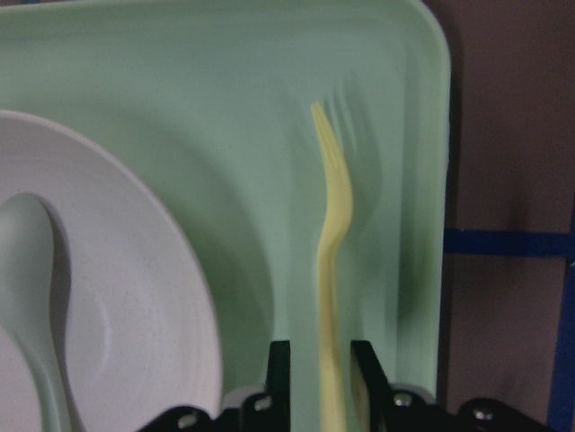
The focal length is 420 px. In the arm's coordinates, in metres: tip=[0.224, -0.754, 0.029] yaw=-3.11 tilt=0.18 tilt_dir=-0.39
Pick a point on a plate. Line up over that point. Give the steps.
Plate: pixel (135, 328)
Spot straight below the gripper: (324, 350)
Error right in the picture: about -0.087 m
Error up in the picture: about 0.008 m
Picture right, in the arm's axes = (cos(yaw), sin(yaw)) = (cos(-3.11), sin(-3.11)) = (-1.000, -0.032)
Picture up, in the arm's axes = (-sin(yaw), cos(yaw)) = (0.032, -1.000)
Move = error right * picture right + error up * picture up = -0.087 * (-1.000, -0.032) + 0.008 * (0.032, -1.000) = (0.087, -0.005) m
Target = tip + move = (0.224, -0.754) + (0.087, -0.005) = (0.311, -0.759) m
Length of the move = sqrt(0.087^2 + (-0.005)^2) = 0.087 m
Lined up before moving (within 0.02 m)? 0.087 >= 0.02, so no
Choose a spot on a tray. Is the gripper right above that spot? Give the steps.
Tray: pixel (199, 90)
Spot straight below the gripper: (324, 350)
Error right in the picture: about -0.052 m
Error up in the picture: about 0.114 m
Picture right, in the arm's axes = (cos(yaw), sin(yaw)) = (cos(-3.11), sin(-3.11)) = (-1.000, -0.032)
Picture up, in the arm's axes = (-sin(yaw), cos(yaw)) = (0.032, -1.000)
Move = error right * picture right + error up * picture up = -0.052 * (-1.000, -0.032) + 0.114 * (0.032, -1.000) = (0.056, -0.112) m
Target = tip + move = (0.224, -0.754) + (0.056, -0.112) = (0.280, -0.866) m
Length of the move = sqrt(0.056^2 + (-0.112)^2) = 0.125 m
Lined up (within 0.02 m)? 0.125 >= 0.02, so no
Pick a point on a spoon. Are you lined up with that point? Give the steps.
Spoon: pixel (27, 242)
Spot straight below the gripper: (324, 350)
Error right in the picture: about -0.126 m
Error up in the picture: about 0.049 m
Picture right, in the arm's axes = (cos(yaw), sin(yaw)) = (cos(-3.11), sin(-3.11)) = (-1.000, -0.032)
Picture up, in the arm's axes = (-sin(yaw), cos(yaw)) = (0.032, -1.000)
Move = error right * picture right + error up * picture up = -0.126 * (-1.000, -0.032) + 0.049 * (0.032, -1.000) = (0.128, -0.045) m
Target = tip + move = (0.224, -0.754) + (0.128, -0.045) = (0.352, -0.799) m
Length of the move = sqrt(0.128^2 + (-0.045)^2) = 0.136 m
Lined up (within 0.02 m)? 0.136 >= 0.02, so no
